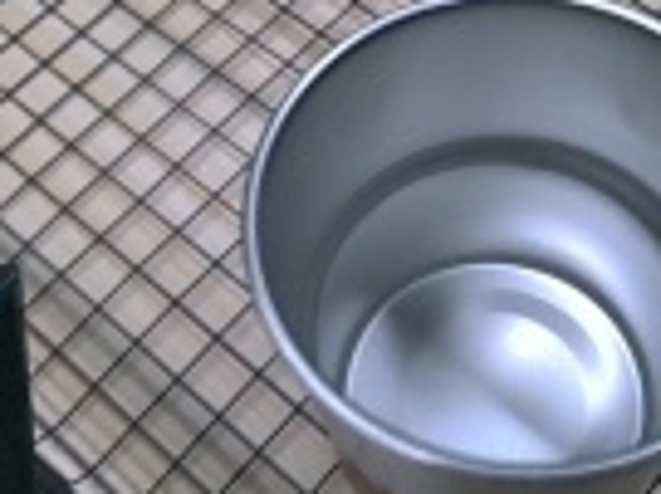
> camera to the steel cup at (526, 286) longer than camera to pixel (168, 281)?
no
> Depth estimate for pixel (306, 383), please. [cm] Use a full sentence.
Pixel (306, 383) lies at roughly 13.8 centimetres from the camera.
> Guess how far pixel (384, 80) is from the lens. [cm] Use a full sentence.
The distance between the lens and pixel (384, 80) is 17.2 centimetres.
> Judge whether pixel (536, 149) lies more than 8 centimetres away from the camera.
yes
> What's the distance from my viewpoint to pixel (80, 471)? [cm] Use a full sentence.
In this image, the depth of pixel (80, 471) is roughly 22.7 centimetres.
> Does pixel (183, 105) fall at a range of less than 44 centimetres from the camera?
yes
